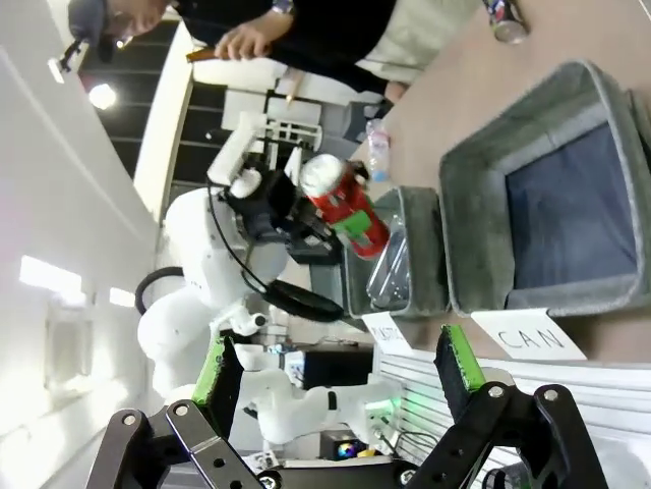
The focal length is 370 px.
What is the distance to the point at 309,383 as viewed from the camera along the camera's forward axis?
68.73 inches

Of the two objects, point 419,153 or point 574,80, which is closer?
point 574,80

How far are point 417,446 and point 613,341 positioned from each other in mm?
605

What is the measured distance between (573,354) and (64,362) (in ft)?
11.559

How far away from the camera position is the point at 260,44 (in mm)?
703

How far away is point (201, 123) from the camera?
15.617 feet

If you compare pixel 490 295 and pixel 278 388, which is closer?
pixel 490 295

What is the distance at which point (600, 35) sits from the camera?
0.860 ft

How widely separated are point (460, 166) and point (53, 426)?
3.390 m

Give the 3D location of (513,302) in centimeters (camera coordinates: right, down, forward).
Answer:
(24.2, 5.8, 41.7)

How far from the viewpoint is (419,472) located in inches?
2.85

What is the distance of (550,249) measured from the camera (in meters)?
0.373

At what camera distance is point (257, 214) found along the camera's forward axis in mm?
401

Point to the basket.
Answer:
(478, 173)

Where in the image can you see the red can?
(346, 204)

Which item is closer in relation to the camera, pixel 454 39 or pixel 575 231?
pixel 575 231

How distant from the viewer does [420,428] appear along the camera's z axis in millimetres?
773

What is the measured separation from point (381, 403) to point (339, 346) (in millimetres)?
955

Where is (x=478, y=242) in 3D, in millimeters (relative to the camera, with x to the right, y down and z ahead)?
(209, -17, 457)
